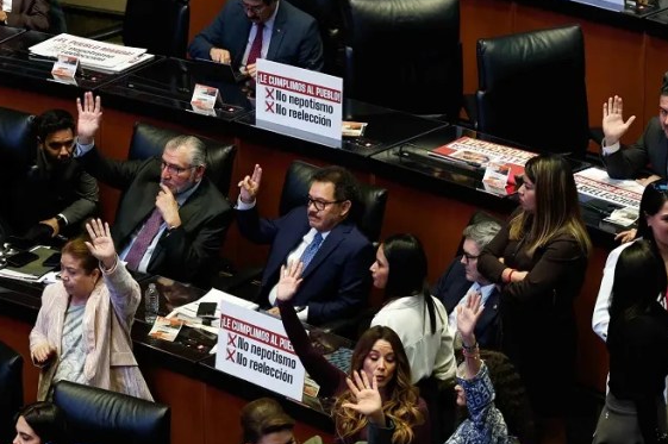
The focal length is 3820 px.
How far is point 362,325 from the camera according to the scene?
14.0 metres

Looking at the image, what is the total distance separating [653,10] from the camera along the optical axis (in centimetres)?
1682

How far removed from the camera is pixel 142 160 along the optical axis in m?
15.6

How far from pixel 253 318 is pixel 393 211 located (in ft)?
8.59

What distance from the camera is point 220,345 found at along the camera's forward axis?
12864 millimetres

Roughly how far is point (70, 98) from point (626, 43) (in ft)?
8.07

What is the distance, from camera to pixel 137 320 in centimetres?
1371

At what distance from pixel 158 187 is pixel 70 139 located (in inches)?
30.4

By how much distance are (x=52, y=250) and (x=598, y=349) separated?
2201 mm

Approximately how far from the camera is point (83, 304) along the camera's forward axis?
13.4 m

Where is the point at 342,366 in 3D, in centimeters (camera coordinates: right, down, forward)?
(3, 48, 1270)

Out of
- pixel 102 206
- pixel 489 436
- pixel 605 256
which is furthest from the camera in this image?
pixel 102 206

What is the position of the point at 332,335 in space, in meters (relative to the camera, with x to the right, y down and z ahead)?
(0.00, 0.39, 13.29)

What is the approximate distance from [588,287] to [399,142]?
5.47ft

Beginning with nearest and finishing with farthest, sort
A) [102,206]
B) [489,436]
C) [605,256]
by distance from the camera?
1. [489,436]
2. [605,256]
3. [102,206]

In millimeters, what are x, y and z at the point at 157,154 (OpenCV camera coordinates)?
(-716, -276, 15508)

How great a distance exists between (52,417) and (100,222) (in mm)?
1680

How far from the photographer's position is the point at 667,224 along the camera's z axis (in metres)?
12.3

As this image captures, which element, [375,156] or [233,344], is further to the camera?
[375,156]

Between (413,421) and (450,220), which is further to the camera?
(450,220)

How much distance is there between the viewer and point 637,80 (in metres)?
16.9

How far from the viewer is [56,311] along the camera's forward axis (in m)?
13.4
